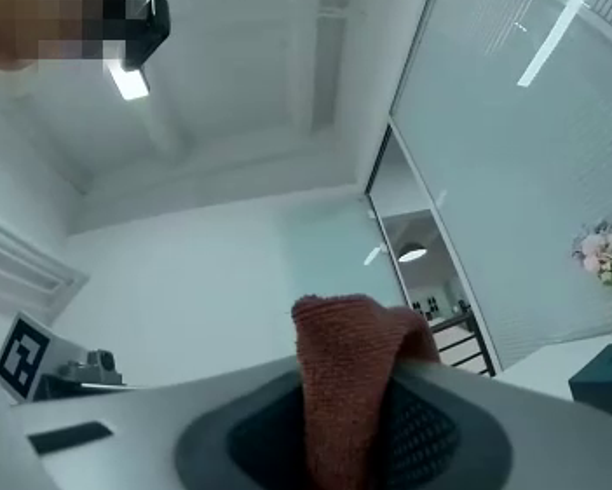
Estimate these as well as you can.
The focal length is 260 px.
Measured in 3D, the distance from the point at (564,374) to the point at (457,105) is 112 centimetres.
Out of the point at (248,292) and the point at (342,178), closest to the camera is the point at (248,292).
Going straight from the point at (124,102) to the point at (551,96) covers 317 centimetres.
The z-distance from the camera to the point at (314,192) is 262 centimetres.
